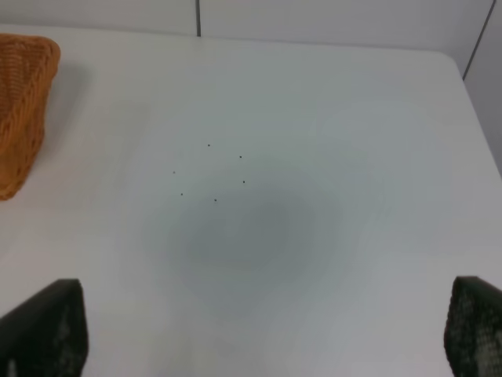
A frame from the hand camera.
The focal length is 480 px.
the basket near column 20, row 110 lateral offset from jaws: left 20.6 cm
